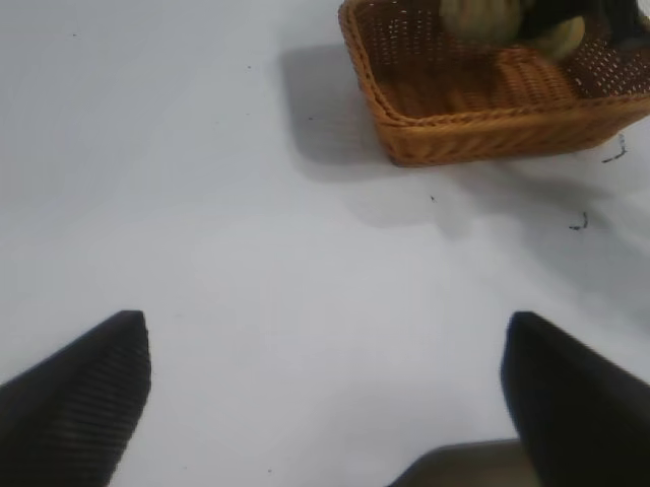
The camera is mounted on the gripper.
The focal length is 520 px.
the surface at <272, 437> depth value	312 millimetres
the basket at <477, 122> ↔ the long bread at <482, 18> distance	87 millimetres
depth of the basket at <477, 122>	372 millimetres
d_depth(the surface at <615, 326>, the surface at <599, 444>)	273 millimetres
the long bread at <482, 18> z distance from camera	397 millimetres
farther target (the surface at <338, 198>, the surface at <625, 320>)	The surface at <338, 198>
the surface at <484, 143> depth (from camera)	409 millimetres
